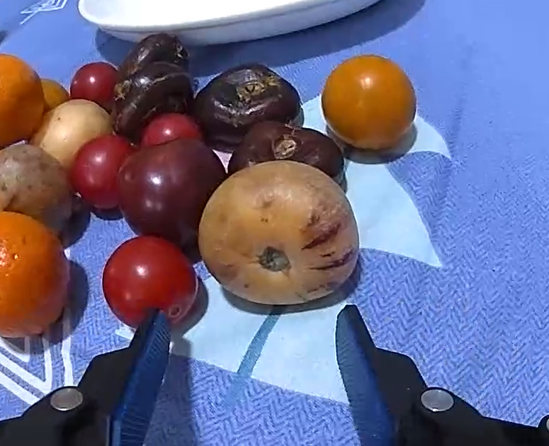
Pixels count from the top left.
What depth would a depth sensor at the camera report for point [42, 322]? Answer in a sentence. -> It's roughly 0.132 metres from the lens.
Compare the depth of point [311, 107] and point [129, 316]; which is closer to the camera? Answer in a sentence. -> It looks like point [129, 316] is nearer.
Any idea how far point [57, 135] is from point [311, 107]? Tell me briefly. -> About 0.120 metres, straight-line.
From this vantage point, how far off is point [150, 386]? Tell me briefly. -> 0.098 metres or so.
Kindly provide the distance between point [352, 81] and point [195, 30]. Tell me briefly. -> Roughly 0.097 metres.
